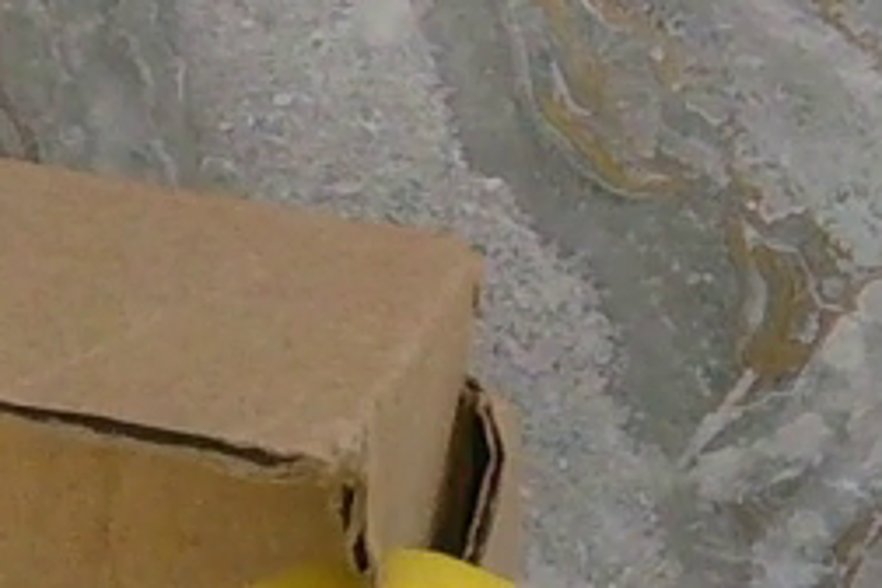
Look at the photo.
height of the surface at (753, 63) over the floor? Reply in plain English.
Measured up from the floor, the surface at (753, 63) is at 0 cm.
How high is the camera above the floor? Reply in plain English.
The camera is 26 cm above the floor.
